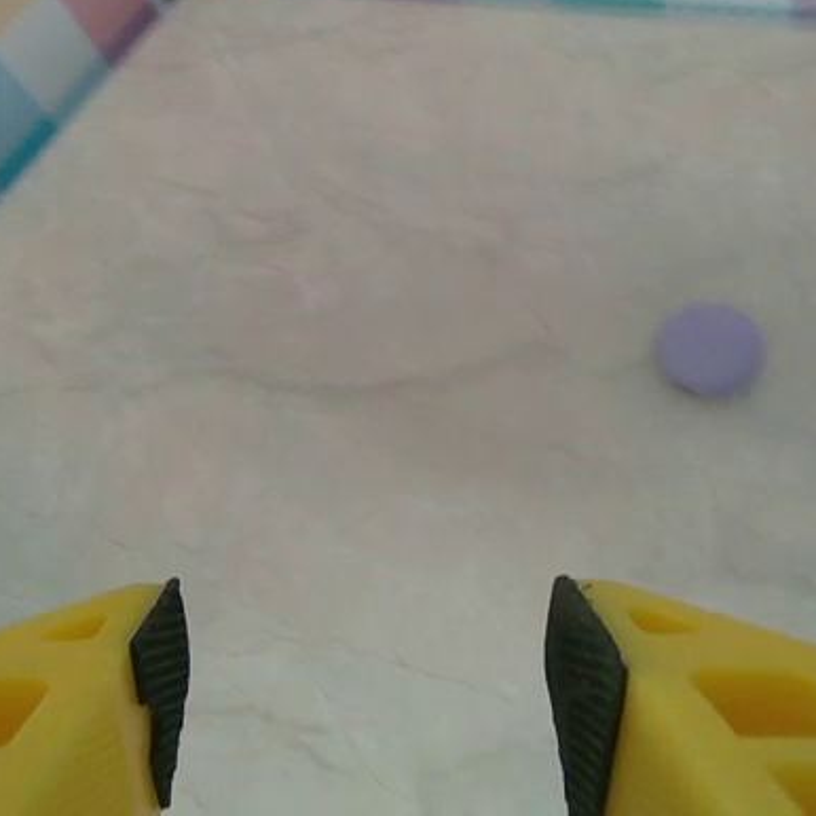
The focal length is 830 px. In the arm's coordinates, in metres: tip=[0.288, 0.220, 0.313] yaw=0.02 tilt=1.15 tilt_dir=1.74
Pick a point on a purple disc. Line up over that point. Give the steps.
Purple disc: pixel (711, 347)
Where the gripper would land: below the picture
Gap right in the picture ≈ 0.087 m
Gap up in the picture ≈ 0.206 m
Picture right, in the arm's axes = (cos(yaw), sin(yaw)) = (cos(0.02), sin(0.02)) = (1.000, 0.020)
Picture up, in the arm's axes = (-sin(yaw), cos(yaw)) = (-0.020, 1.000)
Move = gap right * picture right + gap up * picture up = 0.087 * (1.000, 0.020) + 0.206 * (-0.020, 1.000) = (0.083, 0.208) m
Target = tip + move = (0.288, 0.220) + (0.083, 0.208) = (0.371, 0.428) m
Distance to move = sqrt(0.083^2 + 0.208^2) = 0.224 m
Lined up before the move (within 0.02 m)? 0.224 >= 0.02, so no
